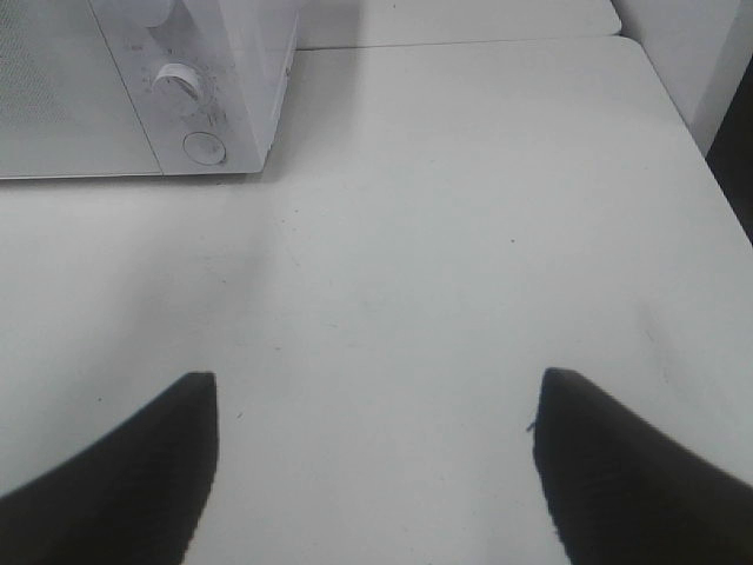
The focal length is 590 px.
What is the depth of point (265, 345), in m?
0.428
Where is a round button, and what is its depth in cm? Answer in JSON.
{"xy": [202, 146], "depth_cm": 51.2}
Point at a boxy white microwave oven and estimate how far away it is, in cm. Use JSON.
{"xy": [119, 87], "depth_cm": 47.1}
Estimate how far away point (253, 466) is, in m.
0.369
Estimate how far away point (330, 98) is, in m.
0.636
